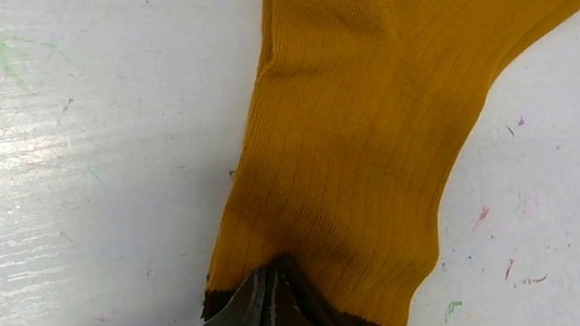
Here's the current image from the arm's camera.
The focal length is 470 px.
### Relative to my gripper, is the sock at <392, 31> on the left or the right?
Right.

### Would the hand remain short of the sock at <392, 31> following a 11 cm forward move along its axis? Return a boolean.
False

